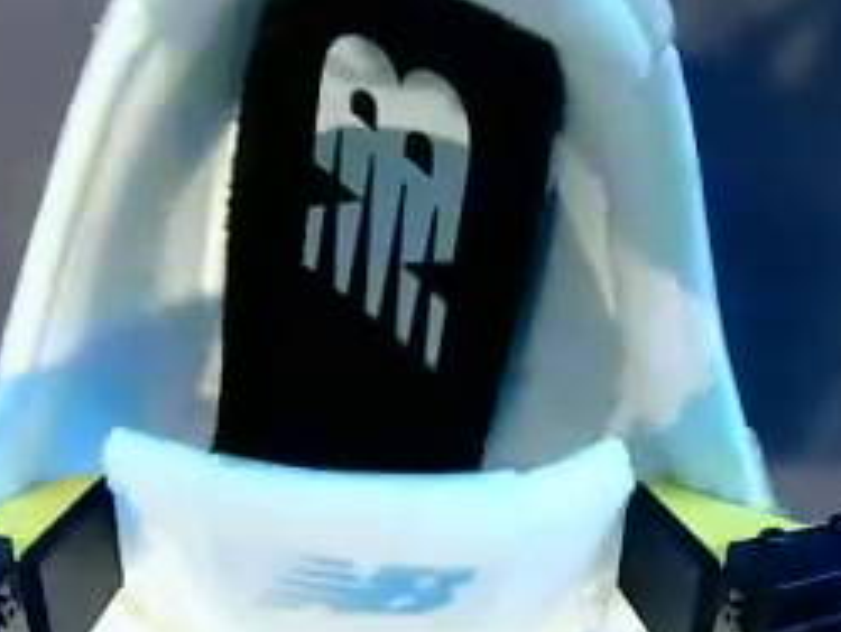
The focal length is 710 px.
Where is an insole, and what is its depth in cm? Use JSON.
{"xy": [344, 243], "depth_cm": 12.8}
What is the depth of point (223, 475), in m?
0.090
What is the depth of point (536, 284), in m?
0.123
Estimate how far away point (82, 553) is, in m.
0.087
